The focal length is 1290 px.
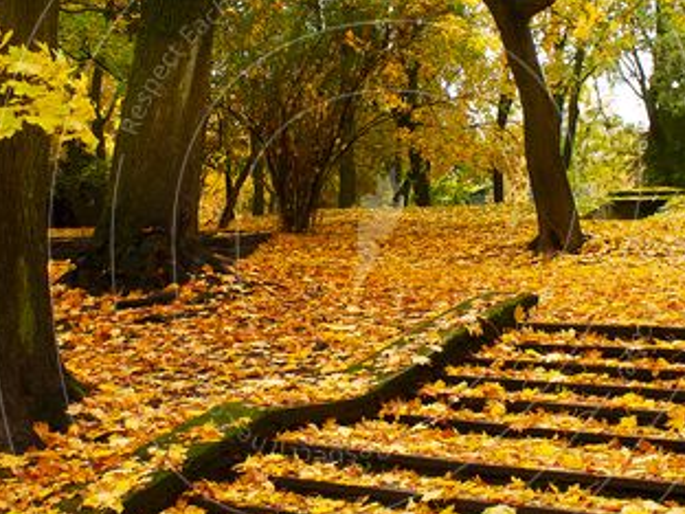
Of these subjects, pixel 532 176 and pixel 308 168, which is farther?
pixel 308 168

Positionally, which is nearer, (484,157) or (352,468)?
(352,468)

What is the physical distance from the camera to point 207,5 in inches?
451

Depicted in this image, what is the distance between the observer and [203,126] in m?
12.3

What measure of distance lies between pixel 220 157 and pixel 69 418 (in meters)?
12.1

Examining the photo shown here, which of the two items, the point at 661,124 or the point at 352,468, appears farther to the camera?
the point at 661,124

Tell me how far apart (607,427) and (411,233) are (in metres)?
12.3

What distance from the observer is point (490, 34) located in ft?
69.4

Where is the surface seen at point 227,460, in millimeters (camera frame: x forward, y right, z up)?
(8114, -726, -1284)

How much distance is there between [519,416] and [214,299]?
12.9 feet

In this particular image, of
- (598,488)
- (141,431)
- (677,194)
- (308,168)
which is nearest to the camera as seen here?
(598,488)

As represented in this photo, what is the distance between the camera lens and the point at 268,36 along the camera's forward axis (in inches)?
717

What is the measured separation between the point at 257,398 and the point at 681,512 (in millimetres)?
3395

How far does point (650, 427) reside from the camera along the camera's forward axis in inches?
323

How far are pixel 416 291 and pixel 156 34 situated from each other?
3472mm

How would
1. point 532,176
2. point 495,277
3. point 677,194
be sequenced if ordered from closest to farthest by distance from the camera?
point 495,277, point 532,176, point 677,194

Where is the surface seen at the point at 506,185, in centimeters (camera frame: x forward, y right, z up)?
(3303, 421, 183)

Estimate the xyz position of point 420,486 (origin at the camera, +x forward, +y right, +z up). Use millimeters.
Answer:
(7554, 461, -1355)

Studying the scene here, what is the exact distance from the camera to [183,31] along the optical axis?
37.6ft

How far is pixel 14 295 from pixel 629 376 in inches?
170

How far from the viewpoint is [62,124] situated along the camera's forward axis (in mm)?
6757

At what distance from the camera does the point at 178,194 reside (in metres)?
12.1

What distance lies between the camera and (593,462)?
7555 mm
